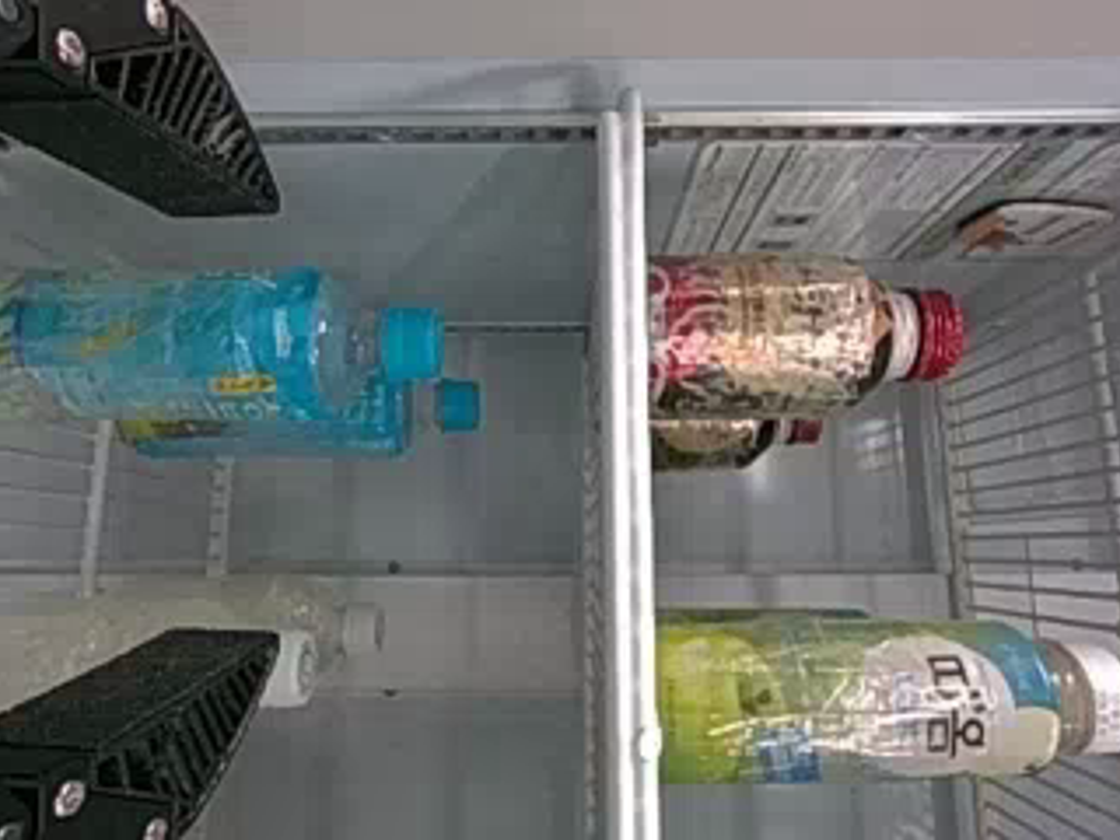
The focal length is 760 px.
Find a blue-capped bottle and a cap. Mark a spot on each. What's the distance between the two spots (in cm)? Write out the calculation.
Blue-capped bottle: at (96, 344), depth ≈ 29.4 cm
Cap: at (411, 330), depth ≈ 30.5 cm
Offset in the image plane ≈ 12.1 cm
Depth offset = 30.5 - 29.4 = 1.1 cm
Distance = √(offset in the image plane² + depth offset²) = √(12.1² + 1.1²) = 12.1 cm
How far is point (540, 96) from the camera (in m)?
0.30
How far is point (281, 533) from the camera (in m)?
0.60
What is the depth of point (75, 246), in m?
0.40
